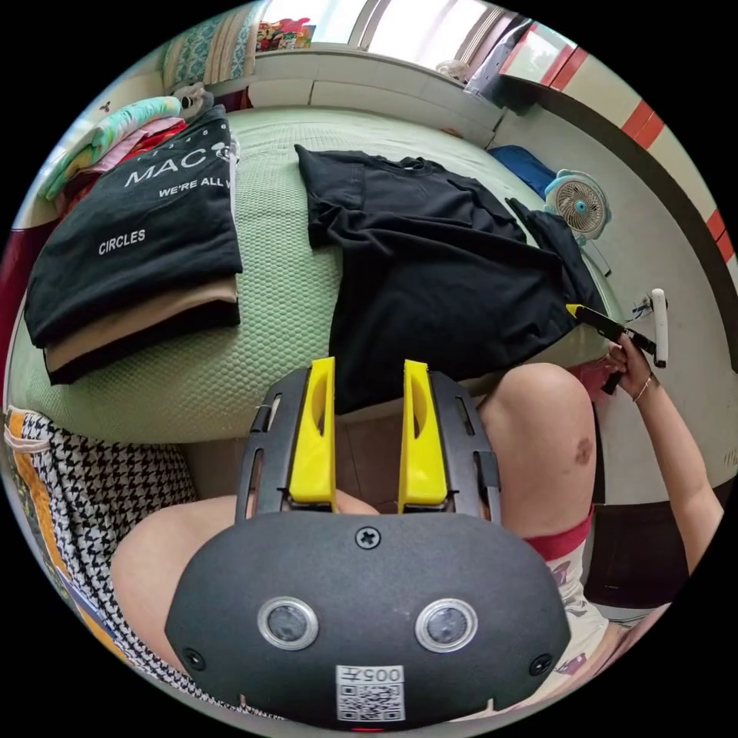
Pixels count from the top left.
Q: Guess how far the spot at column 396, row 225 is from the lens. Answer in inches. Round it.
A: 9 in
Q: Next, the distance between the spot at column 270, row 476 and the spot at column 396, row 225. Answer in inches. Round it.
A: 12 in
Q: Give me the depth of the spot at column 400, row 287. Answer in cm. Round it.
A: 23 cm
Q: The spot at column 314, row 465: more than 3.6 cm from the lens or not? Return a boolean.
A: True
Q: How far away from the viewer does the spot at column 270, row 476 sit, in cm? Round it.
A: 6 cm
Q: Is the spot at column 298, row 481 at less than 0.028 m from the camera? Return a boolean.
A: False
